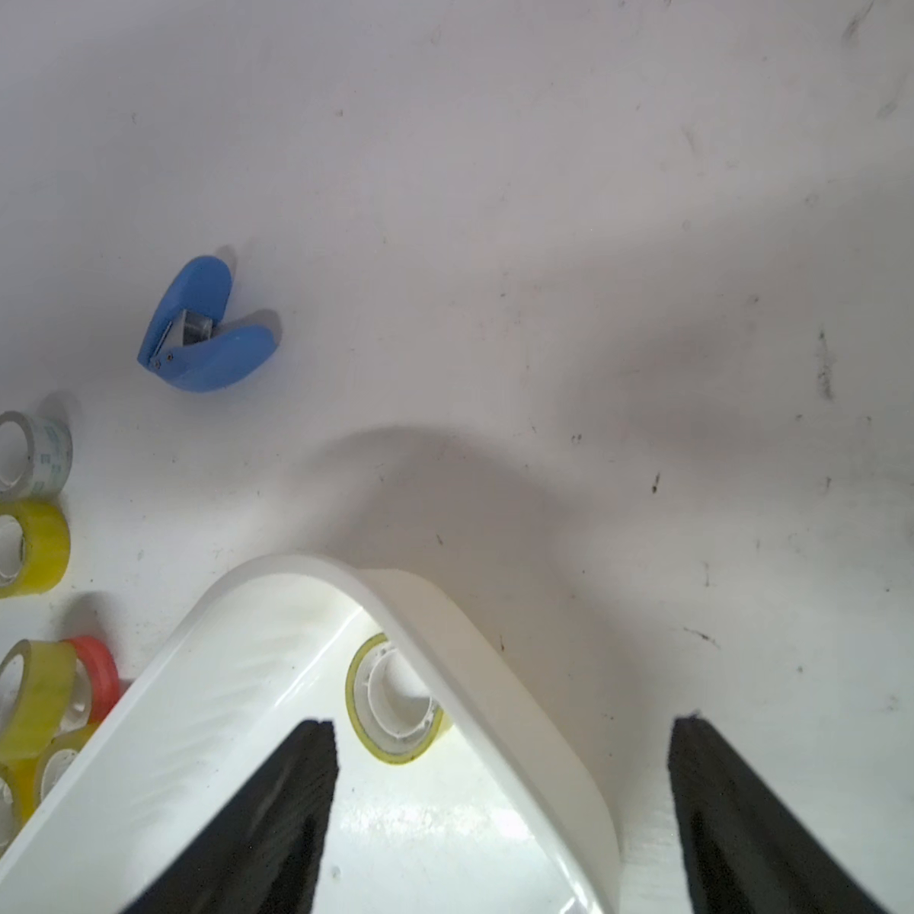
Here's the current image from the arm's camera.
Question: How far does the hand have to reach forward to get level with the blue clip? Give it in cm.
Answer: It's 16.3cm.

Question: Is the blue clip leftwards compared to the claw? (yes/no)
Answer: yes

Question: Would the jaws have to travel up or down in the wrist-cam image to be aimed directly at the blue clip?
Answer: Up from the camera's view.

